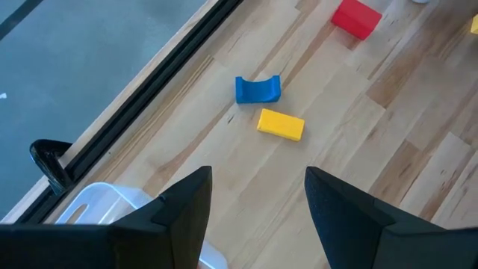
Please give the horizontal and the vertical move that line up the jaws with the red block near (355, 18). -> Slide 6.1 in right and 3.8 in up.
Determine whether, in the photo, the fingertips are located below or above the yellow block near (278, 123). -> In the photo, the fingertips are below the yellow block near (278, 123).
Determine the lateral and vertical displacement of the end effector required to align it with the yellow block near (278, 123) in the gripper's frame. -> Shift 1.6 in right and 1.7 in down.
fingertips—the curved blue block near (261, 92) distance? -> 9.9 in from the fingertips.
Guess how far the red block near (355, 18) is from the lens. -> About 13.5 in.
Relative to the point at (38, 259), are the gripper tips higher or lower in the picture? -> In the picture, the gripper tips appear higher than the point at (38, 259).
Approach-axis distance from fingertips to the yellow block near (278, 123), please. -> 8.8 in more.
